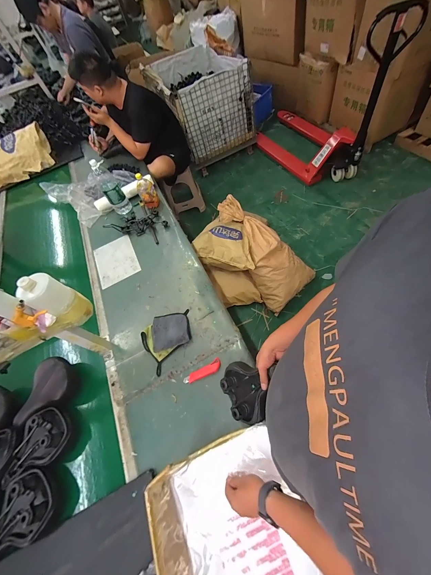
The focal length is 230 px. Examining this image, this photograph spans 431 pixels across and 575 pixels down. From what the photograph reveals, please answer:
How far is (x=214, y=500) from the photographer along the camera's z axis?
0.68 meters

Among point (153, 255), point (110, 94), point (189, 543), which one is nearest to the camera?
point (189, 543)

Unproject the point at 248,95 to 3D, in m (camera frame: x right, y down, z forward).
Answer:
(0.343, -1.954, 2.228)

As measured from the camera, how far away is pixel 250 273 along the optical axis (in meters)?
1.59

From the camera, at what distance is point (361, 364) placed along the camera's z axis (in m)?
0.23

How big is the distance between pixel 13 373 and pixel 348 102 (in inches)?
123.51

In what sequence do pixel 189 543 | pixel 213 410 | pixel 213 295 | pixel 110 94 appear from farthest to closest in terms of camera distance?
pixel 110 94 > pixel 213 295 > pixel 213 410 > pixel 189 543

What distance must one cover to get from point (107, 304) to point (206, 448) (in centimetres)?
74.7

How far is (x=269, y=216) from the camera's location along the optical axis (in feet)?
6.83

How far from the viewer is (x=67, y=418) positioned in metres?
0.92

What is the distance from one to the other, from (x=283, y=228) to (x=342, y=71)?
60.57 inches

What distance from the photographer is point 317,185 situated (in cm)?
211.4

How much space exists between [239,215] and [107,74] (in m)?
1.16

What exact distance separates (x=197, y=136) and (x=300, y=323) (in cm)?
236.9

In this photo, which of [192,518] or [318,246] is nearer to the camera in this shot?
[192,518]

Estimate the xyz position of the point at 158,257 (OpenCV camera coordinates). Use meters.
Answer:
(-0.284, -0.167, 1.224)

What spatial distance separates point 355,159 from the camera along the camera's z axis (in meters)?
1.83

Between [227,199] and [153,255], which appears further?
[227,199]

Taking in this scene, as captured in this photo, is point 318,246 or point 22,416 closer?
point 22,416

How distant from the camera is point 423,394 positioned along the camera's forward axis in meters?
0.17

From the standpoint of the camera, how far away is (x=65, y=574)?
0.72 metres

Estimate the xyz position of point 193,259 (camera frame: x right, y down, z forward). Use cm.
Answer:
(-9.8, -14.5, 115.5)

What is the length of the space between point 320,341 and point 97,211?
1532 millimetres
